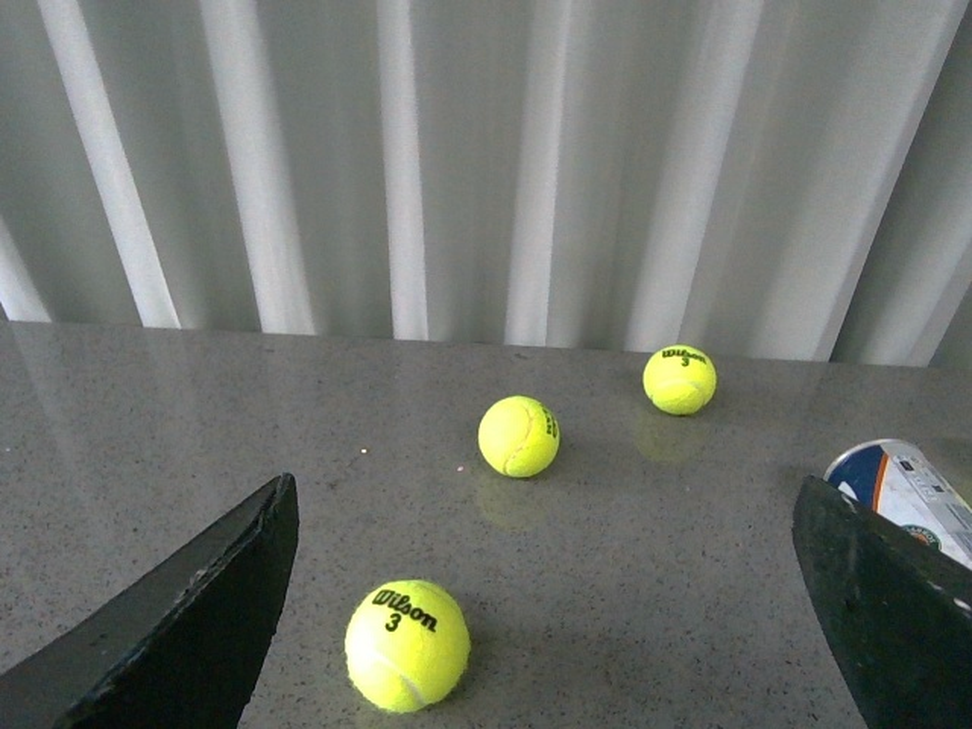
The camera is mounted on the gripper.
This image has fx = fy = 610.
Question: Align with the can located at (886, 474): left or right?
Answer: Right

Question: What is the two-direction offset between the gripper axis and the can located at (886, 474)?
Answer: Right by 22.7 centimetres, down by 15.9 centimetres

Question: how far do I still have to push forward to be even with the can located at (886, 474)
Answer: 19.9 centimetres

